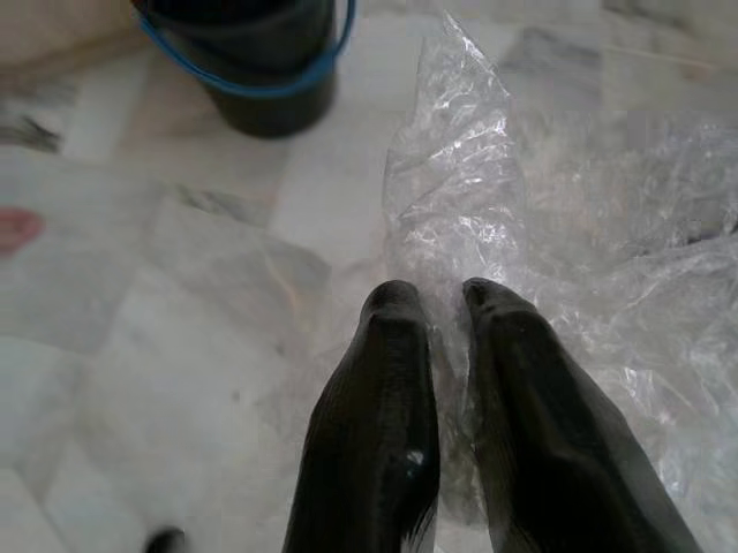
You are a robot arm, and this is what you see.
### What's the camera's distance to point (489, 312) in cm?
8 centimetres

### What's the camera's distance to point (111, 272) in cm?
81 centimetres

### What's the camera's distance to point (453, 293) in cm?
9 centimetres

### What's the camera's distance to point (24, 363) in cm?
77 centimetres

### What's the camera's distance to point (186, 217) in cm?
83 centimetres

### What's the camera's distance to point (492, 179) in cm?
13 centimetres

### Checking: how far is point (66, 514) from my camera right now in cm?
68 centimetres

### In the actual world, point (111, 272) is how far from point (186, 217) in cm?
16 centimetres

